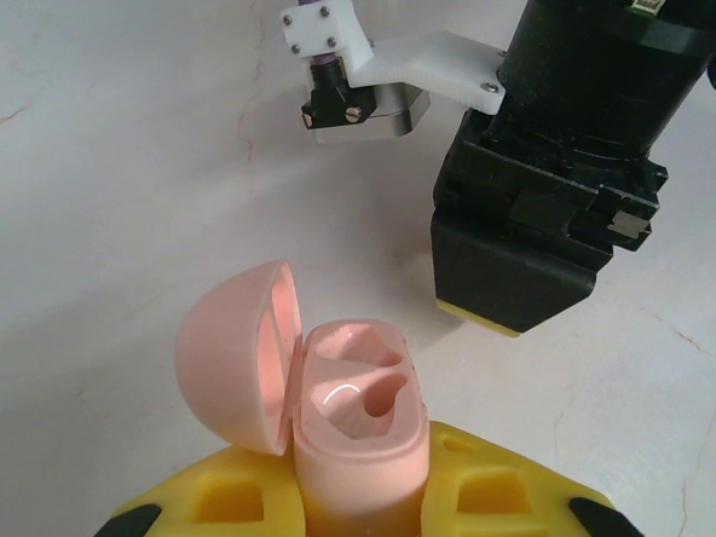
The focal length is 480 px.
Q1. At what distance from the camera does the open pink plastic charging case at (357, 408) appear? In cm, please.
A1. 8

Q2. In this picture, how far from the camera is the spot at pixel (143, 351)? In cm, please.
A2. 19

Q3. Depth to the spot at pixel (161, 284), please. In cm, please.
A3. 20

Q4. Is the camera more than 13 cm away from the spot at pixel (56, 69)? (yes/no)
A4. yes

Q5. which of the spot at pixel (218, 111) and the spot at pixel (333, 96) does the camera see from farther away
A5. spot at pixel (218, 111)

